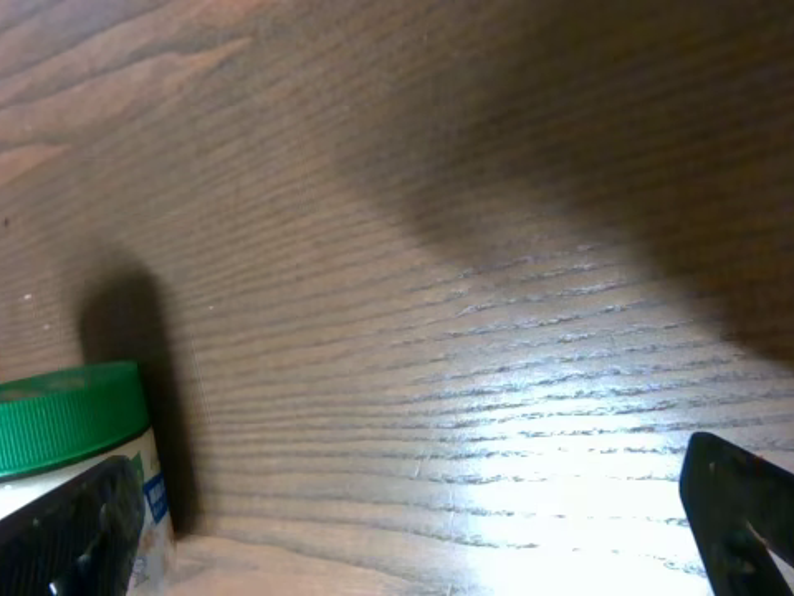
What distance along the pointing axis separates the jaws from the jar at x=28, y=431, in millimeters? 63 mm
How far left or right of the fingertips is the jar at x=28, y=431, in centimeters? 12 cm to the left
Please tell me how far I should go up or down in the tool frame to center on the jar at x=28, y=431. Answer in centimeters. 4 cm down
